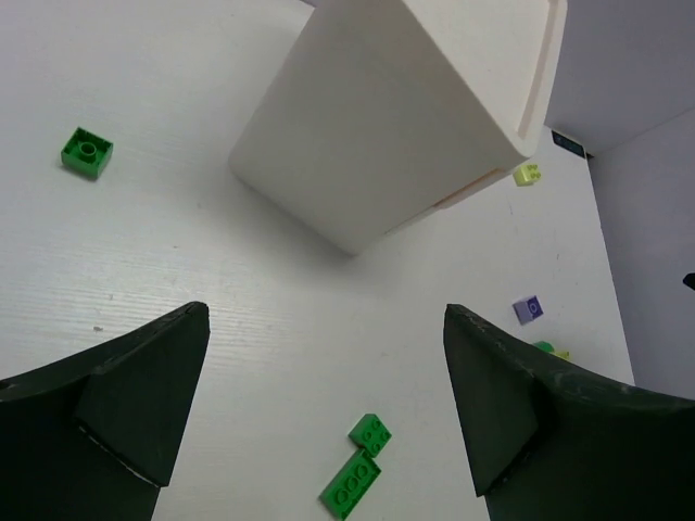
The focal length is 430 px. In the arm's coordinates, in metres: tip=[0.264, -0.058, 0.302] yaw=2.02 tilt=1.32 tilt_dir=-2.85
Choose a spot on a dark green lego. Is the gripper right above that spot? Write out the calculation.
Dark green lego: pixel (370, 434)
Going straight down, the gripper lands at: (167, 387)
Error right in the image ≈ 0.206 m
Error up in the image ≈ -0.036 m
Image right, in the arm's axes = (cos(yaw), sin(yaw)) = (cos(2.02), sin(2.02)) = (-0.434, 0.901)
Image up, in the arm's axes = (-sin(yaw), cos(yaw)) = (-0.901, -0.434)
Move = error right * image right + error up * image up = 0.206 * (-0.434, 0.901) + (-0.036) * (-0.901, -0.434) = (-0.057, 0.201) m
Goal = tip + move = (0.264, -0.058) + (-0.057, 0.201) = (0.207, 0.143) m
Length of the move = sqrt((-0.057)^2 + 0.201^2) = 0.209 m
Lined up (within 0.02 m)? 0.209 >= 0.02, so no
